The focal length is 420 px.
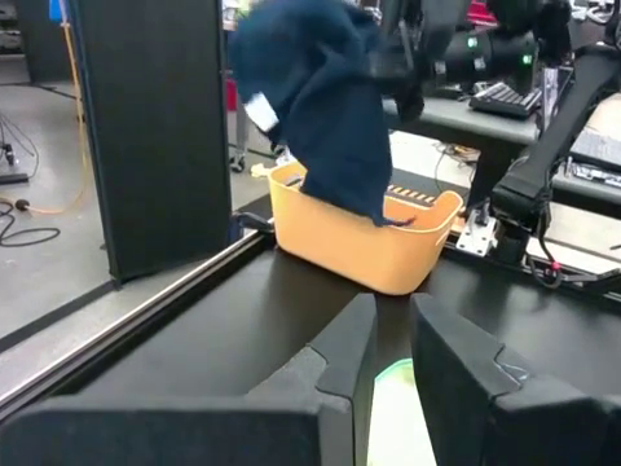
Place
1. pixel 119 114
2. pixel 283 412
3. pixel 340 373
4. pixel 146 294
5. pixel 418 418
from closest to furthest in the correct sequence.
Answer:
pixel 283 412, pixel 340 373, pixel 418 418, pixel 119 114, pixel 146 294

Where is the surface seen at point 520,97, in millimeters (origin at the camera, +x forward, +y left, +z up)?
(1131, -597, 384)

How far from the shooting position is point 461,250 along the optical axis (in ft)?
2.284

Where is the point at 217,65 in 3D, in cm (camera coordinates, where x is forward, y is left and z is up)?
(178.7, 37.7, 69.4)

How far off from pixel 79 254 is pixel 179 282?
185.0 cm

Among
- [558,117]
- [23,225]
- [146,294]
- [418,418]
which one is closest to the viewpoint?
[418,418]

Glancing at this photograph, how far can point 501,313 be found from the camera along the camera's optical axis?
0.569 metres

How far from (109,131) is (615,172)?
1.671 m

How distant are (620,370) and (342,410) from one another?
60.1cm

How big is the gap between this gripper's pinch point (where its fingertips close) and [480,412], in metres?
0.048

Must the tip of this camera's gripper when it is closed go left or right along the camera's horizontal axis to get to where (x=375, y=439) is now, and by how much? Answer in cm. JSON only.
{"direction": "right", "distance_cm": 3.0}

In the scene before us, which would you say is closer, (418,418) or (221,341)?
(418,418)

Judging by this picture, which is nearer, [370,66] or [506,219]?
[370,66]

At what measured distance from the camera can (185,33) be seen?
1656 millimetres

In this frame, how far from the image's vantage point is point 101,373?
1.466ft

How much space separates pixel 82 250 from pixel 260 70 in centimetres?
204.1

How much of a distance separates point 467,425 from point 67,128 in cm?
433.2

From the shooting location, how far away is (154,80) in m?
1.652

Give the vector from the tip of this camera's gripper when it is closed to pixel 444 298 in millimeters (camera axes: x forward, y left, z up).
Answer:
(487, -174, -75)

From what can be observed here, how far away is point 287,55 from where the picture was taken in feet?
1.471

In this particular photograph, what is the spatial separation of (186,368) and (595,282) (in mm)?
604

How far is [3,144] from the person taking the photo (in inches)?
121.38

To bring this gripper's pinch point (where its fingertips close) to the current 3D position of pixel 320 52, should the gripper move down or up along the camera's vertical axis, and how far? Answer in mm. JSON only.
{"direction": "up", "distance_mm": 209}

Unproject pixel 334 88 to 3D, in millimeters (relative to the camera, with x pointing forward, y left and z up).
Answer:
(450, -27, 154)

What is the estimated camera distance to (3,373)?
149.6 centimetres

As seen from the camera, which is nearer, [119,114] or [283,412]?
[283,412]

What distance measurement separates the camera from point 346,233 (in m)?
0.568
